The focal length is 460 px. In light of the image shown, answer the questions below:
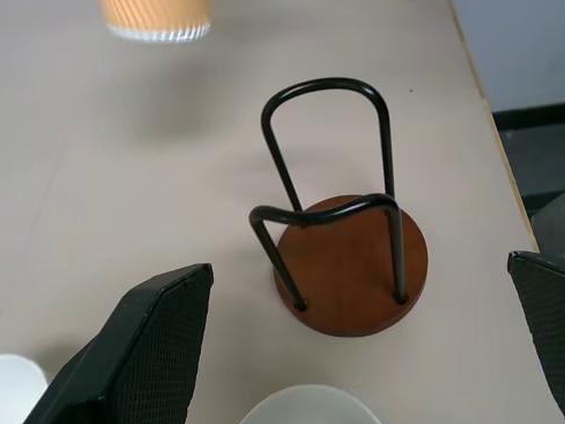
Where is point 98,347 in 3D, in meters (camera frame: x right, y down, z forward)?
(-0.027, 0.020, 0.067)

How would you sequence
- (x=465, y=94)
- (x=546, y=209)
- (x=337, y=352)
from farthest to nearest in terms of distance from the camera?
(x=546, y=209), (x=465, y=94), (x=337, y=352)

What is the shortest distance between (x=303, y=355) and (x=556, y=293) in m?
0.207

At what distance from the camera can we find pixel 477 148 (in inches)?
12.94

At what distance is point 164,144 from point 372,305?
22.8cm

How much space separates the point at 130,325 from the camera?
71 mm

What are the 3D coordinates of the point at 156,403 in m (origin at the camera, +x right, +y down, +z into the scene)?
(-0.020, 0.031, 0.072)

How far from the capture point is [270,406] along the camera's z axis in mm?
183

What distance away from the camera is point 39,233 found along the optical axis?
37.7cm

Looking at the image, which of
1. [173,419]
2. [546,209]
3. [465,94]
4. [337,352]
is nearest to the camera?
[173,419]

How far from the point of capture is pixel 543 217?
0.508 meters

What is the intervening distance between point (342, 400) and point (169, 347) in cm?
12.1

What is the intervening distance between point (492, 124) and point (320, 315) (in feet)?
0.651

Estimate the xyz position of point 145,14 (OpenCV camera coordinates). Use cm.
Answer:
(-7.7, -11.1, 25.8)

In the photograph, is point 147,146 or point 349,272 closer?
point 349,272

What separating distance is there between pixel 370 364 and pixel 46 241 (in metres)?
0.272

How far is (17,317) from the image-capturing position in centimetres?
33.9

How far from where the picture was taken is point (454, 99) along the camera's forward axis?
356 millimetres

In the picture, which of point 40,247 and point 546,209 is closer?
point 40,247

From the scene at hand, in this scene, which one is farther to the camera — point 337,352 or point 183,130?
point 183,130

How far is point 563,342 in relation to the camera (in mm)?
79

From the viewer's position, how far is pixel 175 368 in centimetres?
8.0
